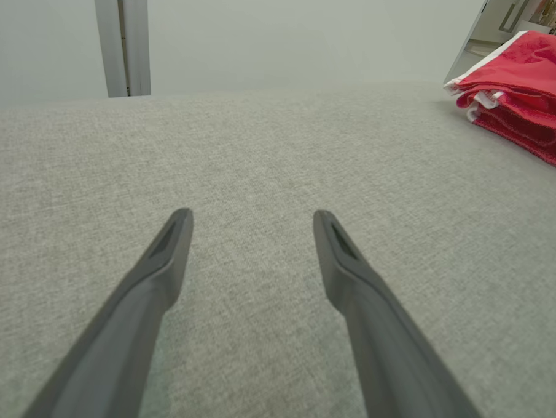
**Question:** Is the grey post located at (122, 44) set back farther from the camera than the garment located at (539, 113)?
**Answer:** Yep

**Question:** Which one is closer up, the spot at pixel (471, 152) or the spot at pixel (104, 197)?
**Answer:** It looks like the spot at pixel (104, 197) is nearer.

**Question:** Give me the direct distance from the garment located at (539, 113) to the spot at pixel (2, 404).
**Answer:** Around 426 mm, point to point.

